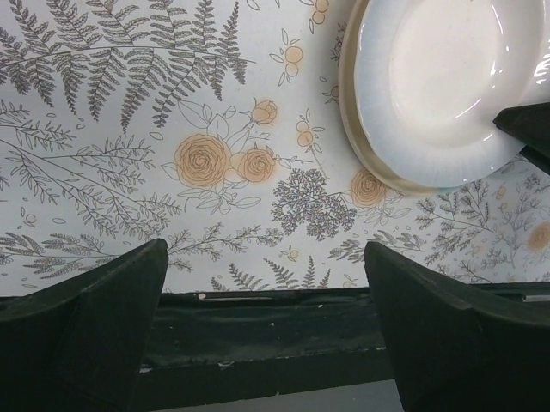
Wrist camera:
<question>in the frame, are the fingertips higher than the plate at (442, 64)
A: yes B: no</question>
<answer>B</answer>
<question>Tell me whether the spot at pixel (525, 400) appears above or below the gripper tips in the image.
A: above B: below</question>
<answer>B</answer>
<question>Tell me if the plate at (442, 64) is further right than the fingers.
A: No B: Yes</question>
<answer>B</answer>
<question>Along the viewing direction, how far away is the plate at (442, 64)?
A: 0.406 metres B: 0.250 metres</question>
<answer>B</answer>
